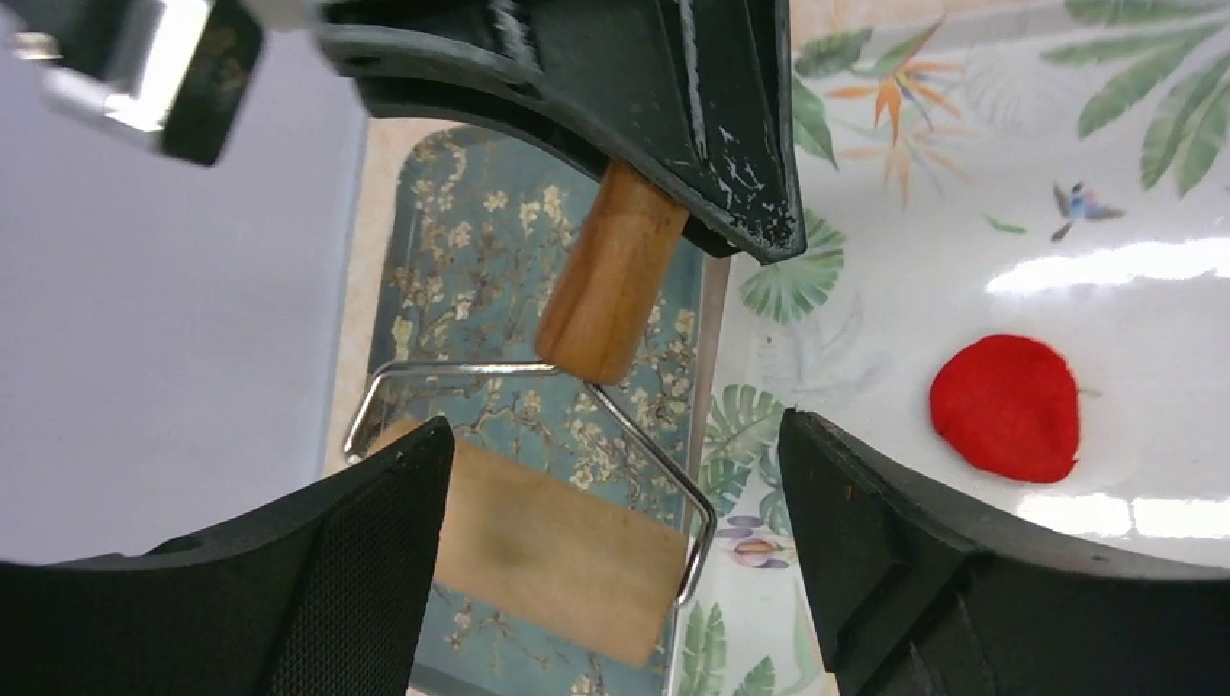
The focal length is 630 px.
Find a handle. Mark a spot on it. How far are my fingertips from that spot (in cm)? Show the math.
Where the fingertips would meet: pixel (625, 429), depth ≈ 14.9 cm
Handle: pixel (595, 318), depth ≈ 16.4 cm
Ahead = object depth - fingertip depth = 16.4 - 14.9 = 1.5 cm
Right of the fingertips ≈ -0.8 cm
Down from the fingertips ≈ -2.7 cm
Distance = √(ahead² + right² + down²) = √(1.5² + (-0.8)² + (-2.7)²) = 3.2 cm
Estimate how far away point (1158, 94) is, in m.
0.305
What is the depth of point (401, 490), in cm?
10.8
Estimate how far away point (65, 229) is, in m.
0.442
